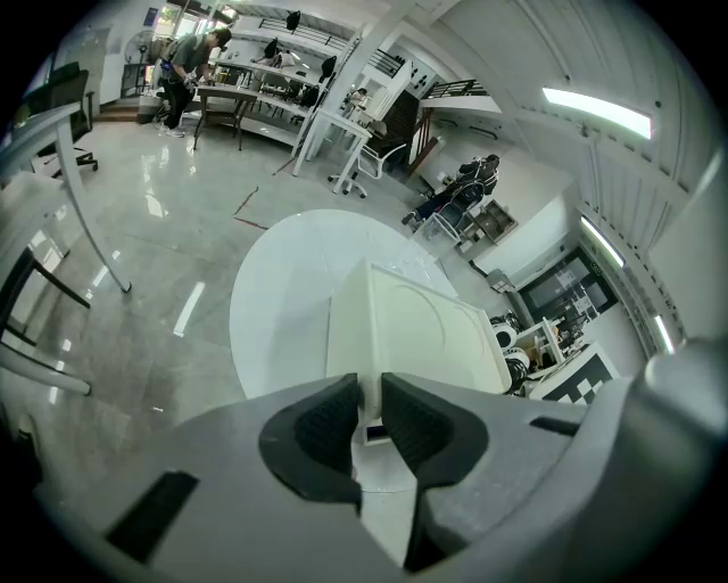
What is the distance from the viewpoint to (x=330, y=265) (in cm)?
25.7

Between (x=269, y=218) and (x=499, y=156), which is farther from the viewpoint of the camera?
(x=499, y=156)

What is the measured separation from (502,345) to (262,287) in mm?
2303

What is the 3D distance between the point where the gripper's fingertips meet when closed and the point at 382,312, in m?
0.047

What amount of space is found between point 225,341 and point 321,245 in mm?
713

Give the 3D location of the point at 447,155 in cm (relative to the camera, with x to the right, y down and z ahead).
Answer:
(254.2, -426.7, 428.0)

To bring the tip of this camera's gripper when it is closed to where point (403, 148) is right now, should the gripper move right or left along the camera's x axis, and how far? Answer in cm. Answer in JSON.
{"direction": "right", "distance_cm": 41.1}

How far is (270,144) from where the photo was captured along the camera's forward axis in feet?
5.694

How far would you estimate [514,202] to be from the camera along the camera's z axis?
2.638 meters

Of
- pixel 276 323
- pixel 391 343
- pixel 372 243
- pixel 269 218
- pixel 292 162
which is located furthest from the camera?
pixel 292 162

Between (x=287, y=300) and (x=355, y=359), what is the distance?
0.114m

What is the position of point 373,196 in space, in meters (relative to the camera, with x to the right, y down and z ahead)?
(0.107, -1.415, 2.375)

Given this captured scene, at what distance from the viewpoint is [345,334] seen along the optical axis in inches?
5.62

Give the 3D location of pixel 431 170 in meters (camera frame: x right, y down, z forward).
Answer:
(2.123, -3.950, 4.743)

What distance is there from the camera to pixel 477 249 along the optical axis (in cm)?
312.5

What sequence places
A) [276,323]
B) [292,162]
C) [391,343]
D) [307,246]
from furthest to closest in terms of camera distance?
[292,162], [307,246], [276,323], [391,343]

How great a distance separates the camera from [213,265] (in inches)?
28.83

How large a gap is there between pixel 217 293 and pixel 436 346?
959 millimetres

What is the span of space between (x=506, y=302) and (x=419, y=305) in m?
5.413

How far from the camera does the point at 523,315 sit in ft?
13.544

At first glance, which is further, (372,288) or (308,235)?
(308,235)

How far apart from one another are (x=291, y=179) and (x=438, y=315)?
199.4 cm

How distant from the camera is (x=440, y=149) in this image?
4478 mm

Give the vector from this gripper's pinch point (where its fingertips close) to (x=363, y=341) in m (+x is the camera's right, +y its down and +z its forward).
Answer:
(-0.010, -0.017, 0.014)

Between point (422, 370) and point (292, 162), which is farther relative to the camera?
point (292, 162)

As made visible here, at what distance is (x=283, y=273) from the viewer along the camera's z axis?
0.205 meters

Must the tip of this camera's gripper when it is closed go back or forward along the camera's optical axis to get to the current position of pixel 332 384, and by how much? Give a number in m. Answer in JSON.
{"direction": "back", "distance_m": 0.024}
